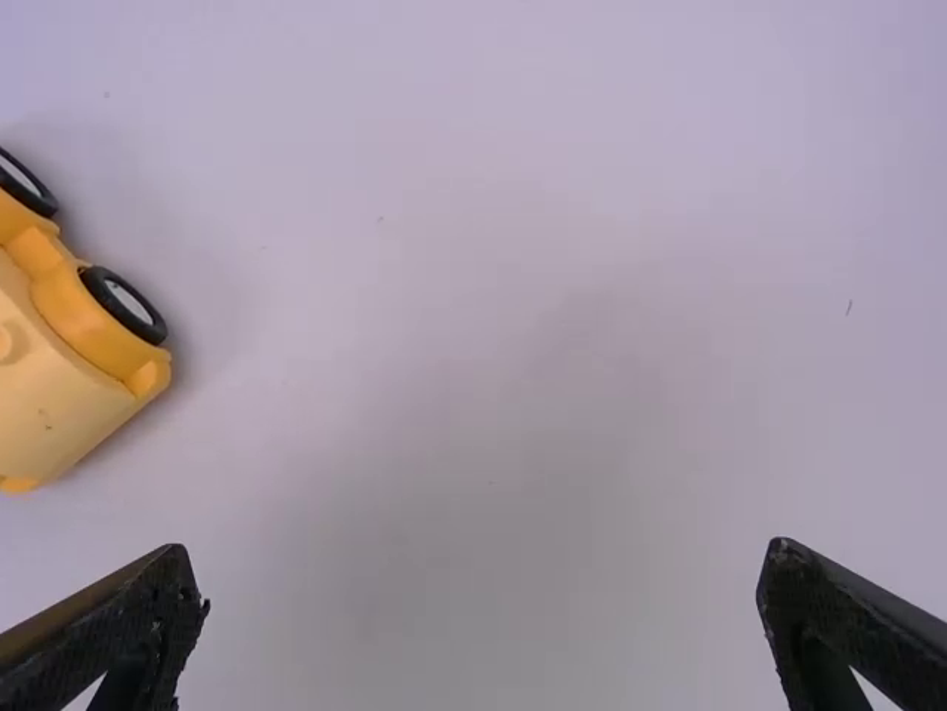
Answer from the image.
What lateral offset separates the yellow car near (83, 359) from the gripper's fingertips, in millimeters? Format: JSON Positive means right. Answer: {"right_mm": -97}
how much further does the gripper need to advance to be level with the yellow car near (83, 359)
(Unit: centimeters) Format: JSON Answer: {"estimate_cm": 5.6}
